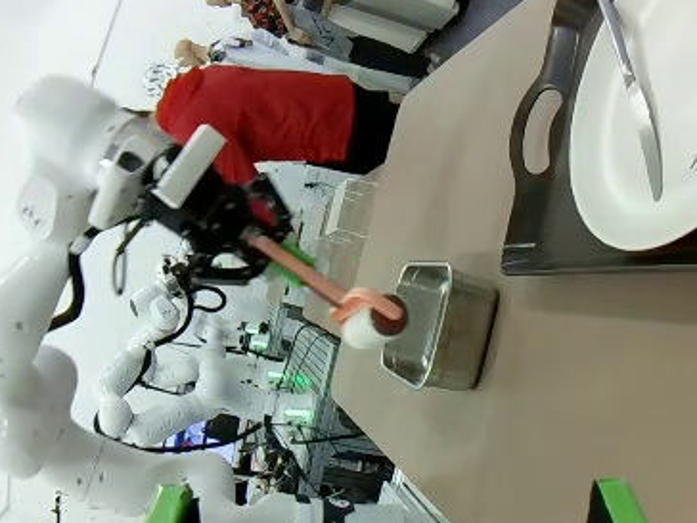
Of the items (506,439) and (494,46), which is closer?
(506,439)

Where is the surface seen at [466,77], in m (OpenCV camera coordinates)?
(0.166, -0.267, 0.972)

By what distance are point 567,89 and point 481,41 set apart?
1.180 feet

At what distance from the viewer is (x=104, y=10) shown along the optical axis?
4.657 meters

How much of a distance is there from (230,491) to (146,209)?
571 millimetres

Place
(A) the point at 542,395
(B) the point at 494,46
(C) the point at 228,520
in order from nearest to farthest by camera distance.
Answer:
1. (A) the point at 542,395
2. (B) the point at 494,46
3. (C) the point at 228,520

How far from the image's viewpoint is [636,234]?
42.4 cm

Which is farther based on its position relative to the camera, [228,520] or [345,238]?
[345,238]

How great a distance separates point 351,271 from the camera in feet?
7.448

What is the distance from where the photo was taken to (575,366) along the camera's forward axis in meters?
0.499

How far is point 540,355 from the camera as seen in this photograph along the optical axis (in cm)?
55.5

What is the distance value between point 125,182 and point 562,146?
1.323ft

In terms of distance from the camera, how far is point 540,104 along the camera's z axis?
2.247ft

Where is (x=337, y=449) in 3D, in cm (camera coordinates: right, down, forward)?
(-4.0, 62.0, 225.1)

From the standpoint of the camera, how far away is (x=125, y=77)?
4.763 meters

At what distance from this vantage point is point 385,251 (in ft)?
3.780

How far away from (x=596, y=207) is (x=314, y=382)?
208.0 cm

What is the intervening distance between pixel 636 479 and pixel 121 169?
514mm

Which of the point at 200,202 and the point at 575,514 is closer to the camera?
the point at 575,514

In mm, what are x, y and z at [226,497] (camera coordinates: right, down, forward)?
(-198, 370, 1053)

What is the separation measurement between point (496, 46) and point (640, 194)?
48.9cm

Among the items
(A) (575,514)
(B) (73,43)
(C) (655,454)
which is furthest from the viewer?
(B) (73,43)

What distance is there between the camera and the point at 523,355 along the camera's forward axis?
23.03 inches
